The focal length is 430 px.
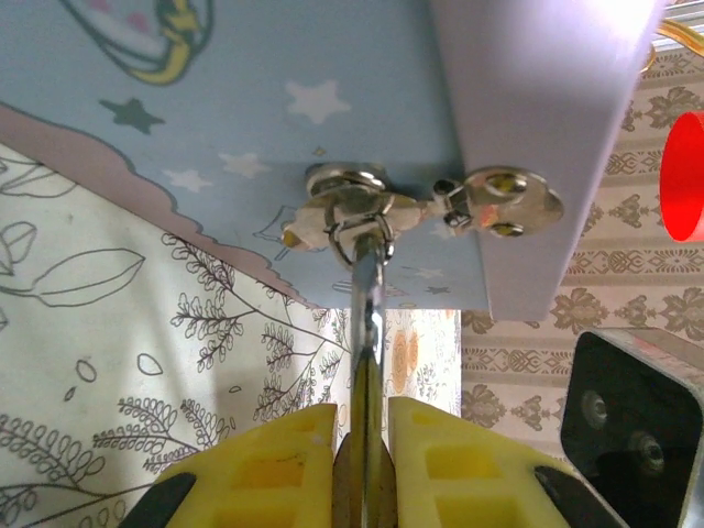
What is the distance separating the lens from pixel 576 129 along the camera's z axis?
0.145 feet

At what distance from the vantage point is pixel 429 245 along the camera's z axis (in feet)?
0.26

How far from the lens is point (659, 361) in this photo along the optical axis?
104mm

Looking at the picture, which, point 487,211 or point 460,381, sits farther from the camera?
point 460,381

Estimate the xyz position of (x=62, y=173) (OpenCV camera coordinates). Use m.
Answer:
(-0.044, -0.014, 0.063)

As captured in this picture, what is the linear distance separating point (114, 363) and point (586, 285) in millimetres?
640

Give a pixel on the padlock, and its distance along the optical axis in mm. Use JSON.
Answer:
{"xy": [514, 202], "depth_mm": 56}

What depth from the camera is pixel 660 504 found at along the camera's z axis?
0.329ft

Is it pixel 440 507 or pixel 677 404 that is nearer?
pixel 440 507

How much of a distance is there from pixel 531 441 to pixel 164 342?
2.041 feet

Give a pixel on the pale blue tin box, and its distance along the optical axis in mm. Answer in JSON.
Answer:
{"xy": [276, 110], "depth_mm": 46}

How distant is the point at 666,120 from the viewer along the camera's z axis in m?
0.59

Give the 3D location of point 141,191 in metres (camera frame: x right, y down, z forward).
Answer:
(-0.033, -0.011, 0.066)

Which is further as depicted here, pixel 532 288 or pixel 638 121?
pixel 638 121

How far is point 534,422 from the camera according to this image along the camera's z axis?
23.33 inches

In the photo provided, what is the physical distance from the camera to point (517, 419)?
600mm

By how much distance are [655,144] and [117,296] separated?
71.7 cm

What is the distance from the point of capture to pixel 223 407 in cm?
10.2

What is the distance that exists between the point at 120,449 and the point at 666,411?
11.7 cm
